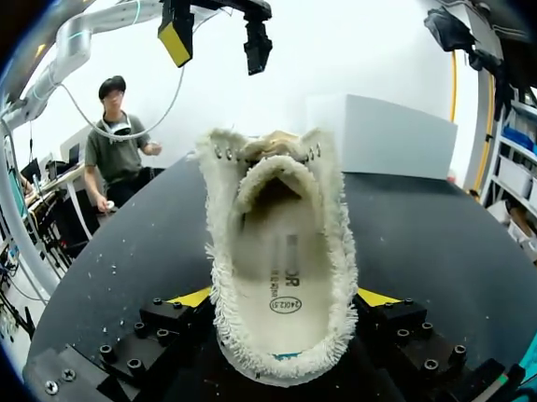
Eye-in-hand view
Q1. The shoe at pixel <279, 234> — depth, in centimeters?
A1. 13.5 centimeters.

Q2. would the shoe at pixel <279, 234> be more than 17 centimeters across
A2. No.

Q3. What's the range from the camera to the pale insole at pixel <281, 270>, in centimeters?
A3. 11.8 centimeters.

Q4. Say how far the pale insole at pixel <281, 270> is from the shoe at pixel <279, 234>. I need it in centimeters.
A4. 2.7 centimeters.

